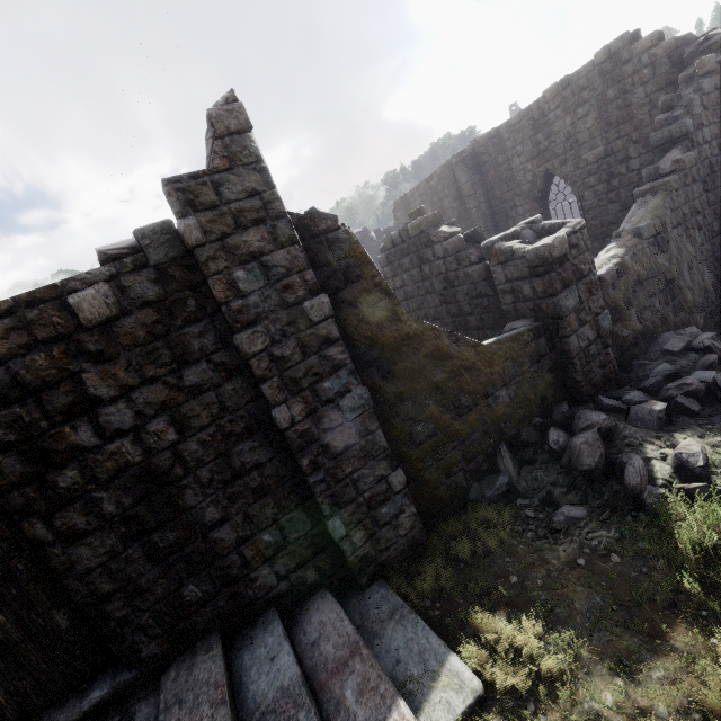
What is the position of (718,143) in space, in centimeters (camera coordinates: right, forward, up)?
(992, 1000, 602)

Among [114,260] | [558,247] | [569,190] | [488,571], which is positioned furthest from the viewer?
[569,190]

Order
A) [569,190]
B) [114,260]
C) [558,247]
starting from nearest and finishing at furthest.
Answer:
[114,260], [558,247], [569,190]

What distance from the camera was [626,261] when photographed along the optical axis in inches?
329

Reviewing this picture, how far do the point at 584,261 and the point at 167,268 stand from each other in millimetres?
7326

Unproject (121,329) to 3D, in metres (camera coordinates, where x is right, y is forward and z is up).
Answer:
(-2.81, 4.23, 0.36)

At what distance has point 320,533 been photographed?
5348 millimetres

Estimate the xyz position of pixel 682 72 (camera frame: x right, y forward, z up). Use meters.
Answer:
(9.88, 11.07, 8.84)

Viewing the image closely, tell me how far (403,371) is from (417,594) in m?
3.18

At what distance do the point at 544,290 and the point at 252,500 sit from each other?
6321 mm

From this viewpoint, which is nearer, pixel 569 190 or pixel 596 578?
pixel 596 578

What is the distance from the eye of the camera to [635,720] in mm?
3143

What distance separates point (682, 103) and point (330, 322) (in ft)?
40.0

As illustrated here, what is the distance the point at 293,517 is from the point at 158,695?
7.92 feet

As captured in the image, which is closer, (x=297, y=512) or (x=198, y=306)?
(x=198, y=306)

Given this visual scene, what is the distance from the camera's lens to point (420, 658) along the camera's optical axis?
409 centimetres

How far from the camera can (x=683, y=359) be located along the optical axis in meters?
7.77

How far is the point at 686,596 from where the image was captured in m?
3.88

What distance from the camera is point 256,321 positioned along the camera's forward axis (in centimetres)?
458

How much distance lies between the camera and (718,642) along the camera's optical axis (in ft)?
10.9

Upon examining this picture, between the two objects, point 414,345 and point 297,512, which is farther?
point 414,345

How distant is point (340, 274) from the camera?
5391mm

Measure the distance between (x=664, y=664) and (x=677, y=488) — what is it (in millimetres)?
2588
